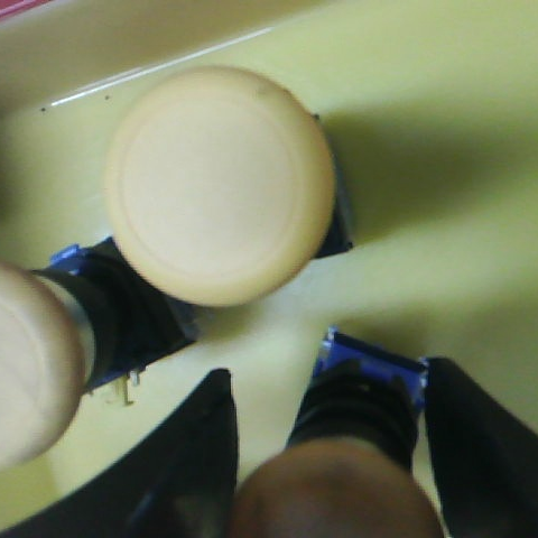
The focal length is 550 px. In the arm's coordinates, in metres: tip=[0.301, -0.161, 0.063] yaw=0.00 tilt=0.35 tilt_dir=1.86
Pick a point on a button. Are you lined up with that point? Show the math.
Button: at (340, 488)
Going straight down, the gripper lands at: (339, 407)
Offset right in the image ≈ 0.003 m
Offset up in the image ≈ 0.000 m
Image right, in the arm's axes = (cos(yaw), sin(yaw)) = (cos(0.00), sin(0.00)) = (1.000, 0.000)
Image up, in the arm's axes = (-sin(yaw), cos(yaw)) = (0.000, 1.000)
Move = offset right · image right + offset up · image up = 0.003 · (1.000, 0.000) + 0.000 · (0.000, 1.000) = (0.003, 0.000) m
Target = tip + move = (0.301, -0.161) + (0.003, 0.000) = (0.304, -0.161) m
Distance to move = √(0.003² + 0.000²) = 0.003 m
Lined up (within 0.02 m)? 0.003 < 0.02, so yes
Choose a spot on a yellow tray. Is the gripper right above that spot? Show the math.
Yellow tray: at (530, 168)
Going straight down, the gripper lands at: (339, 407)
Offset right in the image ≈ 0.051 m
Offset up in the image ≈ 0.054 m
Image right, in the arm's axes = (cos(yaw), sin(yaw)) = (cos(0.00), sin(0.00)) = (1.000, 0.000)
Image up, in the arm's axes = (-sin(yaw), cos(yaw)) = (0.000, 1.000)
Move = offset right · image right + offset up · image up = 0.051 · (1.000, 0.000) + 0.054 · (0.000, 1.000) = (0.051, 0.054) m
Target = tip + move = (0.301, -0.161) + (0.051, 0.054) = (0.352, -0.107) m
Distance to move = √(0.051² + 0.054²) = 0.074 m
Lined up (within 0.02 m)? 0.074 ≥ 0.02, so no
